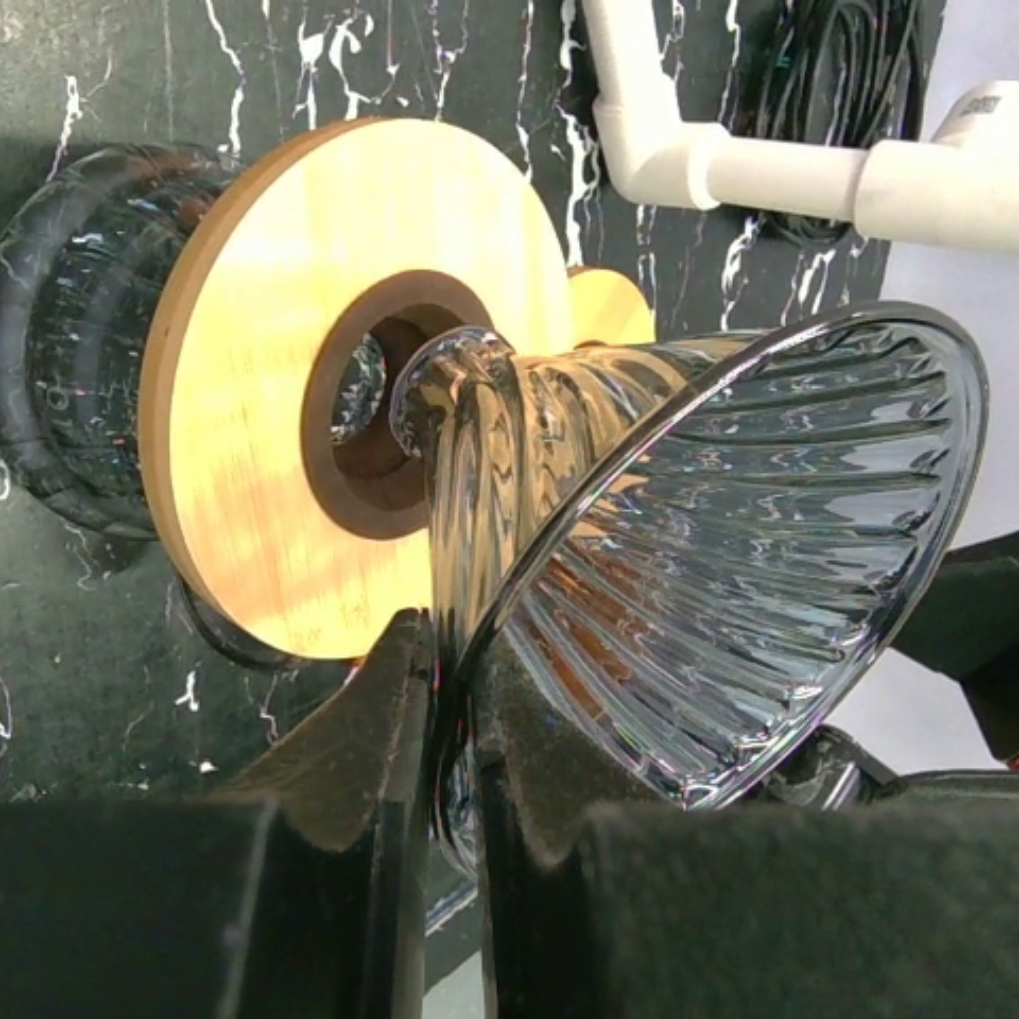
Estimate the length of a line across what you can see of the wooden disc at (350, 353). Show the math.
Real size ≈ 11.2 cm
Edge pixels: (201, 595), (482, 140)
Size in pixels = sqrt((482 - 201)^2 + (595 - 140)^2) = 535 px
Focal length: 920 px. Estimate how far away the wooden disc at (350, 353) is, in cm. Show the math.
Depth = focal length * real size / size in pixels = 920 * 11.2 / 535 = 19.3 cm
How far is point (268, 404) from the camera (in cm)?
17.6
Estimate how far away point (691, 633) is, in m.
0.169
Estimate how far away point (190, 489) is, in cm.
16.9
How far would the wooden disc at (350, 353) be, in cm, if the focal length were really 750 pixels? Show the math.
Depth = focal length * real size / size in pixels = 750 * 11.2 / 535 = 15.7 cm
